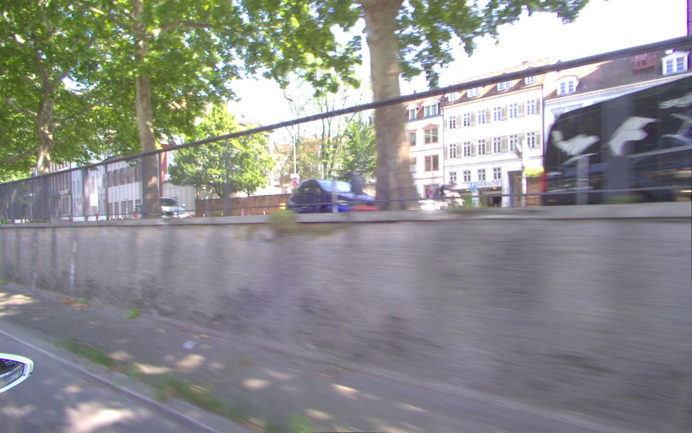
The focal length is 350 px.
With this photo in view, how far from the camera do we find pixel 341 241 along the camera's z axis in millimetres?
3393

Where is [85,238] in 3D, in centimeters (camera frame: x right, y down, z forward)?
(-464, 26, 630)

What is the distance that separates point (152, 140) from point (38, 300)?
685 centimetres

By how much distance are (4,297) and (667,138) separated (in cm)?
1304

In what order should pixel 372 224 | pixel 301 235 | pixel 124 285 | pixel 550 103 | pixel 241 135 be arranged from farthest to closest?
pixel 124 285
pixel 241 135
pixel 301 235
pixel 372 224
pixel 550 103

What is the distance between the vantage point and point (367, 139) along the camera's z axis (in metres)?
3.39

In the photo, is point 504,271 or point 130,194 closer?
point 504,271

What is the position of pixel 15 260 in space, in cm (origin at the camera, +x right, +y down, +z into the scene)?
(-773, 83, 827)

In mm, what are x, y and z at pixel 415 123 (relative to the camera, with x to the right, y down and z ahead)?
(604, -836, 3099)

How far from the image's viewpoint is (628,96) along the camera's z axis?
2277 millimetres

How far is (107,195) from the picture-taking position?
20.3 ft

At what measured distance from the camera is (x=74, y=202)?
6.89 meters

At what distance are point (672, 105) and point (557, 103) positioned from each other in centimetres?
63

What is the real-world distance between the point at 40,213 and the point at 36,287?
157 centimetres

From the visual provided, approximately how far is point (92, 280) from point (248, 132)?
13.9 ft

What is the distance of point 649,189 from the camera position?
7.61 feet

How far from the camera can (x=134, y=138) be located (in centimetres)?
2270

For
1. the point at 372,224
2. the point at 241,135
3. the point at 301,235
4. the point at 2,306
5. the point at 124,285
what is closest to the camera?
the point at 372,224

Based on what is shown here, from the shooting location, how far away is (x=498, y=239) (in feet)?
8.67

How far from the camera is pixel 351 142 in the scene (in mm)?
3474

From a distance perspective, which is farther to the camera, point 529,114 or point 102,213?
point 102,213

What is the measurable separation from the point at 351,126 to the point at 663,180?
6.77 m
